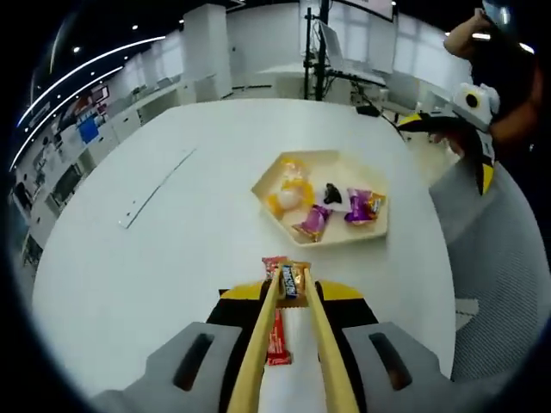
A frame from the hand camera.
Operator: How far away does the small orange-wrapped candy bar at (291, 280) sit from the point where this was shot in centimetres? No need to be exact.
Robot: 12 cm.
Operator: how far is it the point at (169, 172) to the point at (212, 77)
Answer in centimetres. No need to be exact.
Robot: 394 cm.
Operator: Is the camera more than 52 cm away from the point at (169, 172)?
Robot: No.
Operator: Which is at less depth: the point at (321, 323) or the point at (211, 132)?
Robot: The point at (321, 323).
